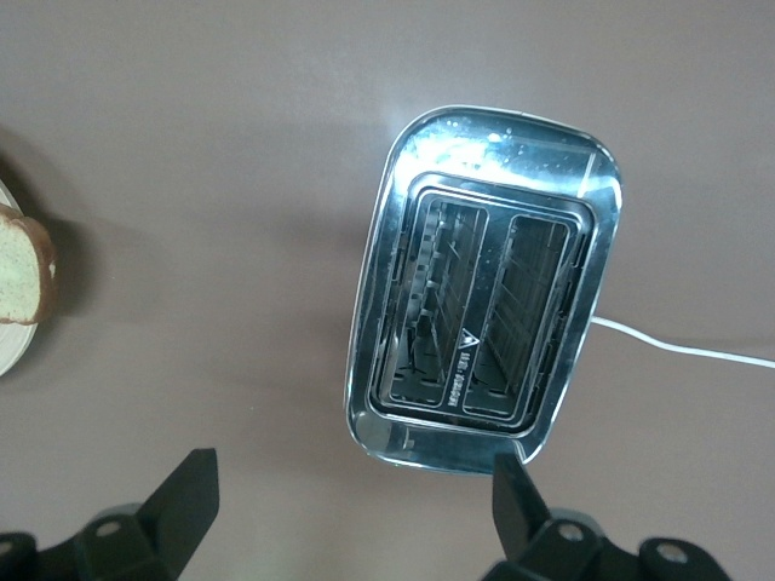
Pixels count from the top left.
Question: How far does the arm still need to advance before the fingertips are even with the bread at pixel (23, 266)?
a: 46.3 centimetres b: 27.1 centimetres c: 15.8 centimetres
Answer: b

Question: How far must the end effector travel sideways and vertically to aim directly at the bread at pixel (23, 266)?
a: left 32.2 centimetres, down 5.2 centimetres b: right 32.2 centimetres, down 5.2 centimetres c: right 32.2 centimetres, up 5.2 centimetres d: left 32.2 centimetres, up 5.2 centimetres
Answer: d

